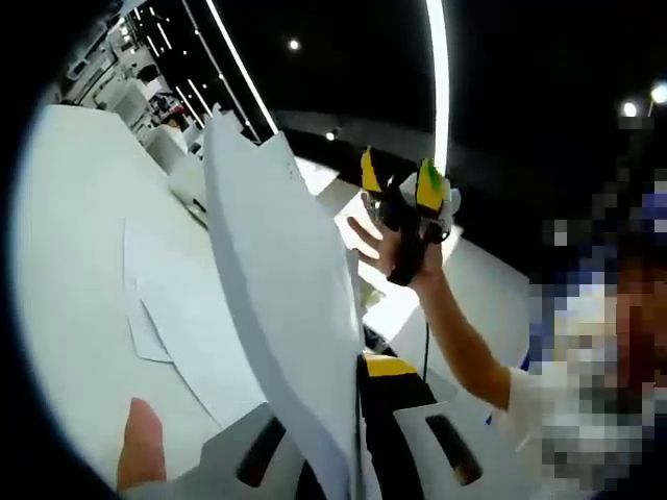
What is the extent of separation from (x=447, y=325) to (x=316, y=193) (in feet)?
12.306

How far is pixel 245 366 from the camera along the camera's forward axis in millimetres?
178

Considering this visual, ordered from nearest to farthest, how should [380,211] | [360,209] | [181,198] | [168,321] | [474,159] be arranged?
[168,321] < [380,211] < [181,198] < [474,159] < [360,209]

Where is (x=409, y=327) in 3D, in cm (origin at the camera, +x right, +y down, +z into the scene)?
(66.2, 84.6, 228.9)

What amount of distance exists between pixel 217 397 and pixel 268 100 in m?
4.601

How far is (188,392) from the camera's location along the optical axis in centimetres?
8.7

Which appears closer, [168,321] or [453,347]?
[168,321]

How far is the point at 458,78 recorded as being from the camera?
1339 mm

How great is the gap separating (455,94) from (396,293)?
2298 mm

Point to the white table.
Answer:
(73,240)

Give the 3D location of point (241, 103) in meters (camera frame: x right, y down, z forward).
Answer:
(-2.474, -3.377, 3.718)

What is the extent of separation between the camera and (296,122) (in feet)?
11.324

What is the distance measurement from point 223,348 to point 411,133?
108.81 inches

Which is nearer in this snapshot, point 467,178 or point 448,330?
point 448,330

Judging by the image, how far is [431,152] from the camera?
2348 millimetres

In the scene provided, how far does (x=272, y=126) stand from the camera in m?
3.607

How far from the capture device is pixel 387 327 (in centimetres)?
237.7

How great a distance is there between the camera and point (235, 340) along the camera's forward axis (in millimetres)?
209
